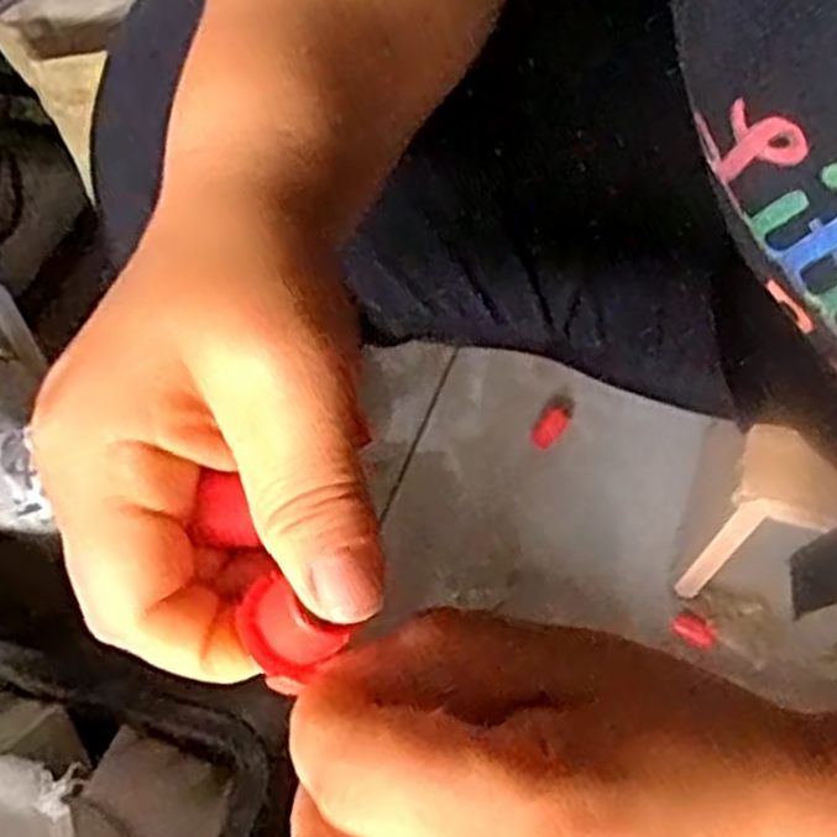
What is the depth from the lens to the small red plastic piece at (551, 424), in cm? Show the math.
Edges: (564, 404), (537, 448)
True size parallel to the image plane ≈ 4.5 cm
Size in the image = √((564 − 537)² + (448 − 404)²) = 52 px
Focal length ≈ 970 px
Distance from the camera = focal length × true size / size in the image = 970 × 4.5 / 52 = 83.9 cm
